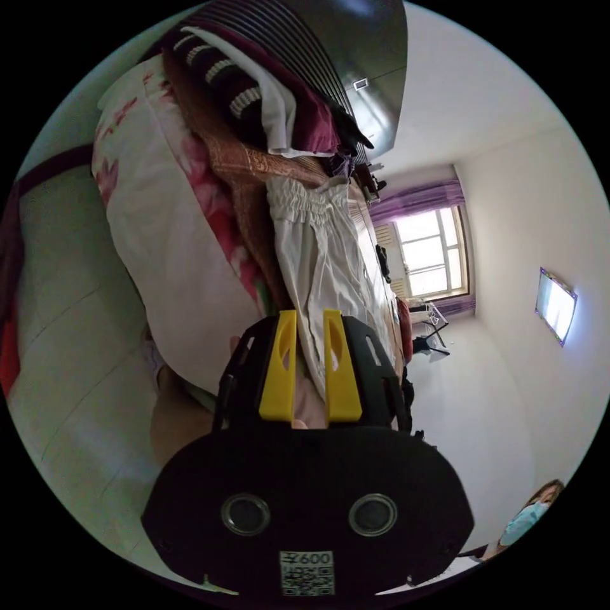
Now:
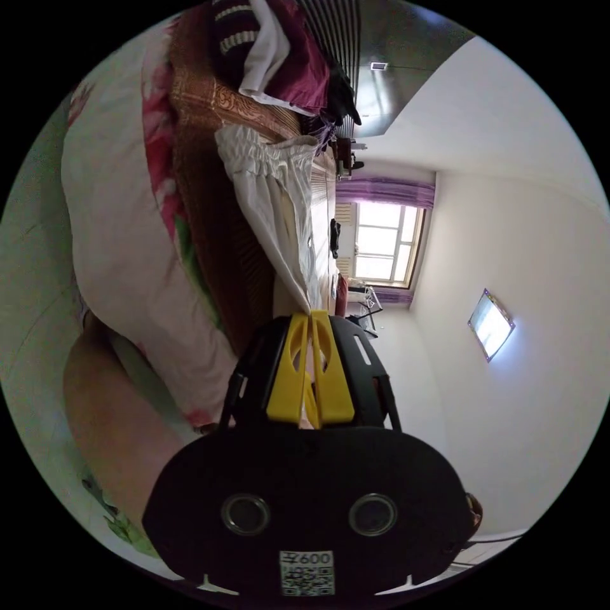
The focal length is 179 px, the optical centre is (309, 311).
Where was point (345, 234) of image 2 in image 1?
[391, 256]
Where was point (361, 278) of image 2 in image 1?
[419, 296]
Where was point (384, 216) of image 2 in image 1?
[422, 227]
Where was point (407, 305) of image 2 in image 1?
[472, 311]
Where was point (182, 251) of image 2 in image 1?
[266, 310]
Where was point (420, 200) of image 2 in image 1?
[450, 198]
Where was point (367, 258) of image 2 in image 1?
[419, 273]
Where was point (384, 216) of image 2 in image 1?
[423, 226]
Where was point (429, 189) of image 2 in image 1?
[454, 184]
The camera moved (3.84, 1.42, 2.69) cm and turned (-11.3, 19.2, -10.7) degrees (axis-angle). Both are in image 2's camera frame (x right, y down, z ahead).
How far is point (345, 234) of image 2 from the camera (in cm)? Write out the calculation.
Same point in image 1: (391, 256)
Lens distortion: too large to triangulate
Depth ≈ 576.5 cm
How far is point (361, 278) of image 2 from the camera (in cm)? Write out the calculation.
Same point in image 1: (419, 296)
Lens distortion: too large to triangulate
Depth ≈ 663.2 cm
